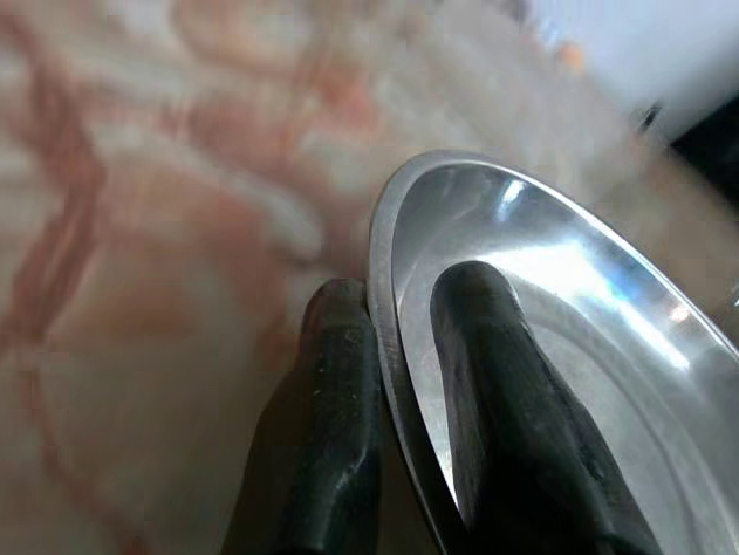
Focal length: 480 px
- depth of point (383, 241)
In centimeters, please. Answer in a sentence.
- The distance between the camera and point (383, 241) comes out to 12.2 cm.
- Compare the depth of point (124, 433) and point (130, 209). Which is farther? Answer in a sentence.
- As for point (124, 433) and point (130, 209), the farther away is point (130, 209).
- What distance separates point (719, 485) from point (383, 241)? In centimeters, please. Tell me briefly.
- Going straight from point (719, 485) to point (383, 241) covers 16.3 cm.
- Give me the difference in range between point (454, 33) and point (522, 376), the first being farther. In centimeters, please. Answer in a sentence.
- The front-to-back separation from point (522, 376) back to point (454, 33) is 32.9 cm.
